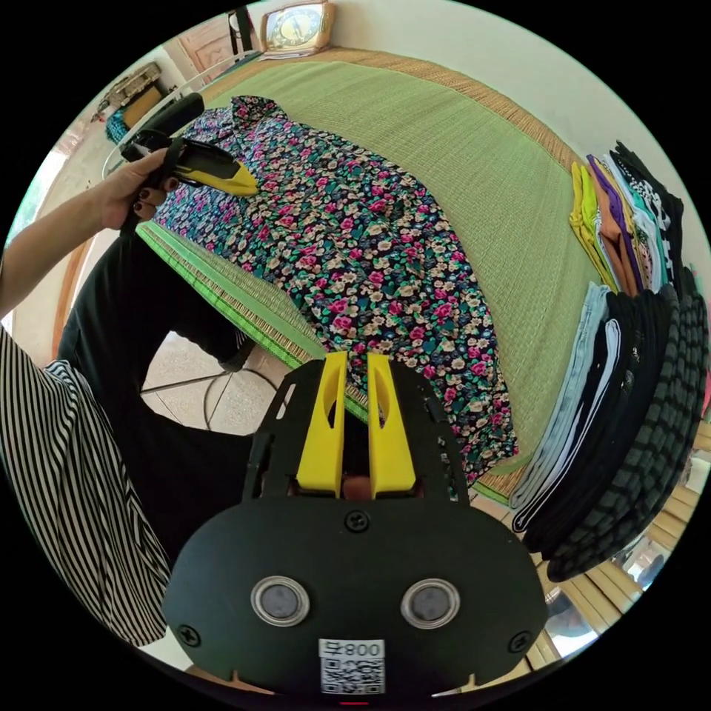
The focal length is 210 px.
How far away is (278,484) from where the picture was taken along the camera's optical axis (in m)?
0.056

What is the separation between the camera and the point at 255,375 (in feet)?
2.220

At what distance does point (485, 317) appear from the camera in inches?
7.09

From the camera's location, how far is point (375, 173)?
18.1cm

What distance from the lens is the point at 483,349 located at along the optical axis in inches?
7.05

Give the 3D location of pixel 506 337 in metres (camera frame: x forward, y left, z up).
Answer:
(0.193, -0.161, 0.027)

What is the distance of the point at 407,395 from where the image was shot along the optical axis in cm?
8.9

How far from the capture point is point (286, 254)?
0.587 ft

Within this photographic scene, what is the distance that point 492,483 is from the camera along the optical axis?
7.71 inches

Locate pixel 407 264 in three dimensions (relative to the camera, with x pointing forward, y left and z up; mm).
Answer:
(178, -46, 90)

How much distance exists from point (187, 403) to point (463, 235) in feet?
3.360

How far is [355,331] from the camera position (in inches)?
6.97

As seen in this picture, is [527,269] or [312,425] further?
[527,269]

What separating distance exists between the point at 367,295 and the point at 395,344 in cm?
4.9

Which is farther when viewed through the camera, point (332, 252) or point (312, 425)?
point (332, 252)

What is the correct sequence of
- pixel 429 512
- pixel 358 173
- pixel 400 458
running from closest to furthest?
pixel 429 512
pixel 400 458
pixel 358 173

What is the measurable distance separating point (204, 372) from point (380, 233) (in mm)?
825

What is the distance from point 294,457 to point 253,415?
729 mm

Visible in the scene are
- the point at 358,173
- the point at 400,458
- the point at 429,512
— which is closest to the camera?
the point at 429,512

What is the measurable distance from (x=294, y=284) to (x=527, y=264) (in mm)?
276

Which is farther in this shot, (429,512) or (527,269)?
(527,269)

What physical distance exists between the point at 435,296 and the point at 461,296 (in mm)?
29

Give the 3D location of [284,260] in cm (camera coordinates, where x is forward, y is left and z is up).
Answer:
(18.2, 7.1, 9.8)
